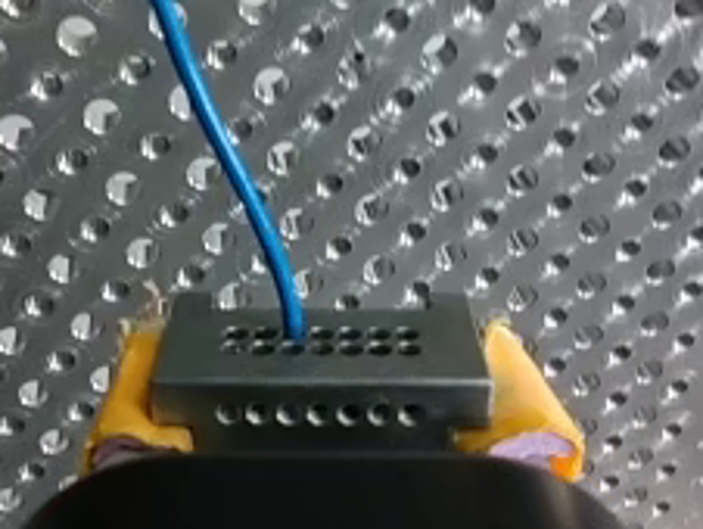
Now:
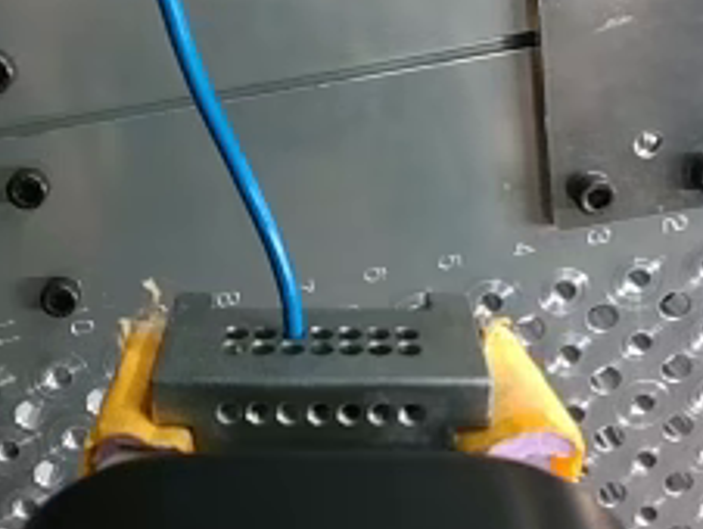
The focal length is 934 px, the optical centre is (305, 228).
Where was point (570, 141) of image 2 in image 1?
out of view
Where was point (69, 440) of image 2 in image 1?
out of view
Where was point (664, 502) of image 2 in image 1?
[580, 189]
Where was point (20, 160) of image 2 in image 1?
out of view
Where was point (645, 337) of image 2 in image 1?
out of view
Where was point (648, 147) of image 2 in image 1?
out of view
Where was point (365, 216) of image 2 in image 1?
out of view
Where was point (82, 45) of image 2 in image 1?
out of view
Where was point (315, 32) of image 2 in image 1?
out of view
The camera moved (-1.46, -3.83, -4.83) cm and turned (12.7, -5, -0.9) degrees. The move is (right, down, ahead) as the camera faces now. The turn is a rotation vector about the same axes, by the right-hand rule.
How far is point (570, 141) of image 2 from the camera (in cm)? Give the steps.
Same point in image 1: out of view, so can't triangulate
Estimated depth: about 23.5 cm
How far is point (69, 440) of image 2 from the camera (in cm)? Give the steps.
Same point in image 1: out of view, so can't triangulate
Estimated depth: about 26.6 cm
